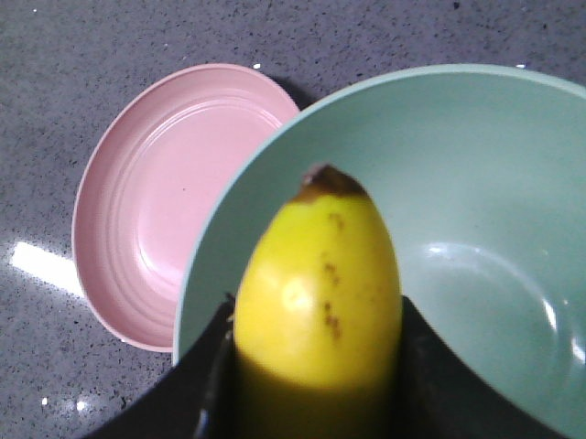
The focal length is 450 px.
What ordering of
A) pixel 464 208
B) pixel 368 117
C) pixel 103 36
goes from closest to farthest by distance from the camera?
pixel 368 117, pixel 464 208, pixel 103 36

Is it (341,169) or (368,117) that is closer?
(368,117)

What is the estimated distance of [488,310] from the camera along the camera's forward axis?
0.220 meters

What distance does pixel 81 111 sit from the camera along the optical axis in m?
0.419

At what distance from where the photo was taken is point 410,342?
84 mm

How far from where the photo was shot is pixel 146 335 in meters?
0.294

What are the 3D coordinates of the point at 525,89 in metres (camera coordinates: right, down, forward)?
(0.081, -0.043, 0.160)

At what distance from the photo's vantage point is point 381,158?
0.714 ft

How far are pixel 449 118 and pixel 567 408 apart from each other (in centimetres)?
13.3

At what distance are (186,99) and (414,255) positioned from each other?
208 millimetres

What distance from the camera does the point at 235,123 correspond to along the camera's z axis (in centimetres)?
32.5

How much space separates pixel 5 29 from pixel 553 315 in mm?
614

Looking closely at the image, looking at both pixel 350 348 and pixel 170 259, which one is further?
pixel 170 259

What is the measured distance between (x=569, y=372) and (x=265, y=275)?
177 mm

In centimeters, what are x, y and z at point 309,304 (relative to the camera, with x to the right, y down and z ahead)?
(0.2, 1.7, 8.0)

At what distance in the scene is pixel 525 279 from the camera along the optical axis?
213 millimetres

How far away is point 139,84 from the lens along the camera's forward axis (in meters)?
0.394

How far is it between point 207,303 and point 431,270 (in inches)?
4.56

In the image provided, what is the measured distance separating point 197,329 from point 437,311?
0.393 ft

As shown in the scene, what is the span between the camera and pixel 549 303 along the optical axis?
0.207m

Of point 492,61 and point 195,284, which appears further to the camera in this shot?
point 492,61

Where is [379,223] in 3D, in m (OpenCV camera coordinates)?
(0.017, 0.003, 0.093)

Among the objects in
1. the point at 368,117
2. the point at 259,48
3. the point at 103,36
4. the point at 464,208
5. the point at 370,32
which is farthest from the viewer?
the point at 103,36
